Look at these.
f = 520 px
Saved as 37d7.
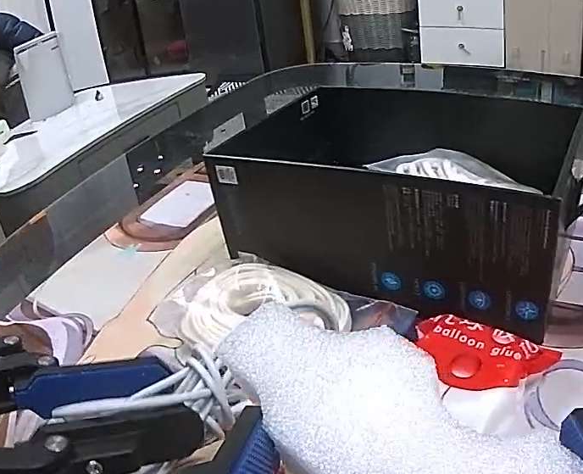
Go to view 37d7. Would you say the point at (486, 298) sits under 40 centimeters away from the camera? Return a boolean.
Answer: true
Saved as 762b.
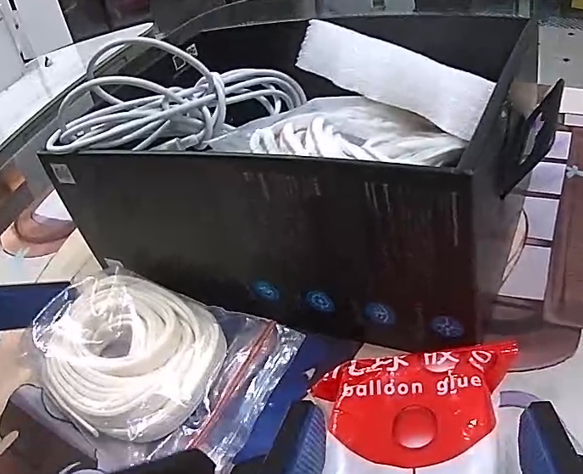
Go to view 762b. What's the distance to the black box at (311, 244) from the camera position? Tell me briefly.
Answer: Estimated at 15 centimeters.
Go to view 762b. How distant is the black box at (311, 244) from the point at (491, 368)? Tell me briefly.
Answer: Somewhere around 6 centimeters.
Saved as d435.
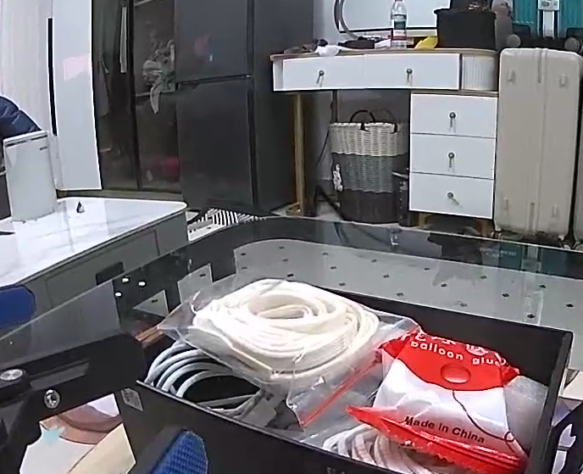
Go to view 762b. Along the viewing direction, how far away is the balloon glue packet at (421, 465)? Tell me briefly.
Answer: Estimated at 11 centimeters.
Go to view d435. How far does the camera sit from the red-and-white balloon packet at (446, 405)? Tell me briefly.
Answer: The depth is 16 centimeters.
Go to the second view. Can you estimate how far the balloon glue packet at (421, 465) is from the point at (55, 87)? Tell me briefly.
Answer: Straight line: 108 centimeters.
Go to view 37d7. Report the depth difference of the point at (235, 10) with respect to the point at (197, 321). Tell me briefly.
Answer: I'd say 204 centimeters.
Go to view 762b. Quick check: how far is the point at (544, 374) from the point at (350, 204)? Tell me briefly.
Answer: Roughly 8 centimeters.
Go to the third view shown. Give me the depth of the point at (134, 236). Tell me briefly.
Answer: Close to 109 centimeters.
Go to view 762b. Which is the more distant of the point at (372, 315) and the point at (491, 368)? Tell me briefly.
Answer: The point at (372, 315) is further.
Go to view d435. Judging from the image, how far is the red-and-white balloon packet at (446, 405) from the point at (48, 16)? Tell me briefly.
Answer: Around 368 centimeters.
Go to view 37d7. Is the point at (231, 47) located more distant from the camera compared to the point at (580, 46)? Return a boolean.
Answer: true
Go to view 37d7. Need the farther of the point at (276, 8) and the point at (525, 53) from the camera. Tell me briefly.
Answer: I'd go with the point at (276, 8).
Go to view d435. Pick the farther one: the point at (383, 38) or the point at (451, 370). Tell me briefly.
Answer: The point at (383, 38) is further away.
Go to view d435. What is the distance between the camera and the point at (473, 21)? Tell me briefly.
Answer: About 176 centimeters from the camera.
